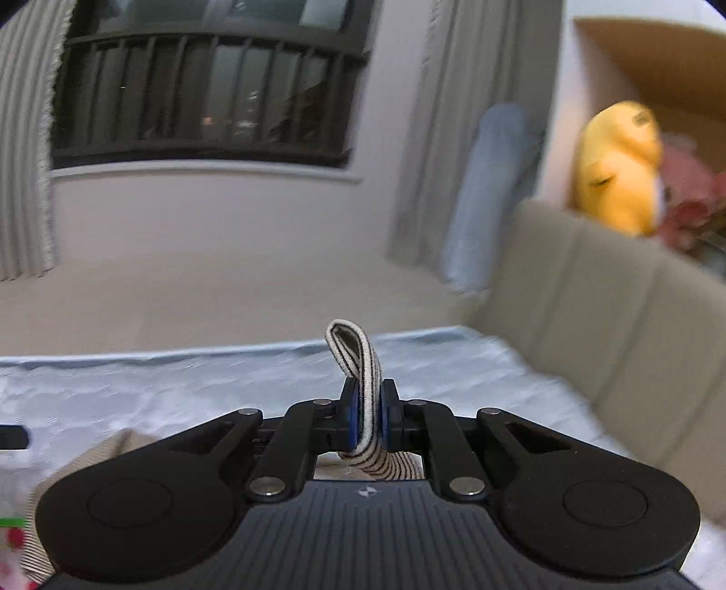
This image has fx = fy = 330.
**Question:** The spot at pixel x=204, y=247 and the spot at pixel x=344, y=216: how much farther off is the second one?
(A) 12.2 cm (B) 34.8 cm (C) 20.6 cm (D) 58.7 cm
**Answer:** (C)

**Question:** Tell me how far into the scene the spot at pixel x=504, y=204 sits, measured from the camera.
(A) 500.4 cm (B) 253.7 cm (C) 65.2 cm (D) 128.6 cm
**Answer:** (D)

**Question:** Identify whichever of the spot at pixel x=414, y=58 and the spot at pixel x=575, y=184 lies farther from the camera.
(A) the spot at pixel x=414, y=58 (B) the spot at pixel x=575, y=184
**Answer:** (A)

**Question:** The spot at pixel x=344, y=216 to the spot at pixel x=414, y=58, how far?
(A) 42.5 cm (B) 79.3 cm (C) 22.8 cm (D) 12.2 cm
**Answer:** (B)

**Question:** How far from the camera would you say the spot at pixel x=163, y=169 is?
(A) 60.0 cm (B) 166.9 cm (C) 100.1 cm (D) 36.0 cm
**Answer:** (C)

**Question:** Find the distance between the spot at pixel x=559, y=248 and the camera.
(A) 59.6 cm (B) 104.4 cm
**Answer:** (A)

